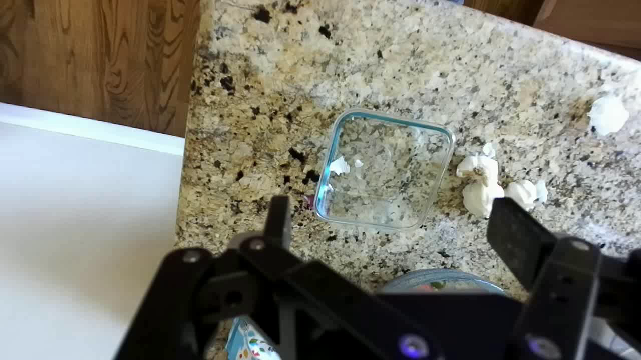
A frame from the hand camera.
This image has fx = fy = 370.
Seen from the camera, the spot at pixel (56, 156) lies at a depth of 48.4 in.
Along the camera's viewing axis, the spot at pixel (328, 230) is 23.5 in out.
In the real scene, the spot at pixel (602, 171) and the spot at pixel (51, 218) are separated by 49.6 in, point to point.
